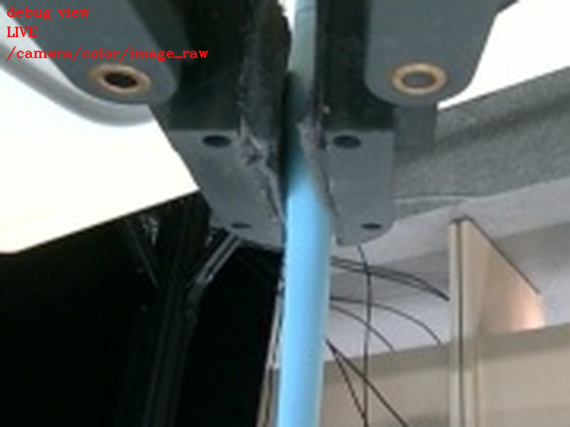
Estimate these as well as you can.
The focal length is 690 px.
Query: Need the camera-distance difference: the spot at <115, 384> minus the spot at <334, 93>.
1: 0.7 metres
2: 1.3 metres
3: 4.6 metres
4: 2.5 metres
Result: 2
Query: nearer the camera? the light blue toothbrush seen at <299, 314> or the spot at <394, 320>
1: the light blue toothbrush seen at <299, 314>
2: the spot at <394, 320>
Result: 1
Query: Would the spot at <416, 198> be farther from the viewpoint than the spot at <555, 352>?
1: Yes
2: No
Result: 1
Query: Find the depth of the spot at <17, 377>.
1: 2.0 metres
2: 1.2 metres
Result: 2
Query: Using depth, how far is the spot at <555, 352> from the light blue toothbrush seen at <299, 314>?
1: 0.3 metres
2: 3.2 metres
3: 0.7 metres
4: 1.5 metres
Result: 4
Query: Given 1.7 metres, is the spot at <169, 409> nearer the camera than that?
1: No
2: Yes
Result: 2
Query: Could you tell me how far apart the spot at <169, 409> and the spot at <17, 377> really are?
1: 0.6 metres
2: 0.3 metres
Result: 2
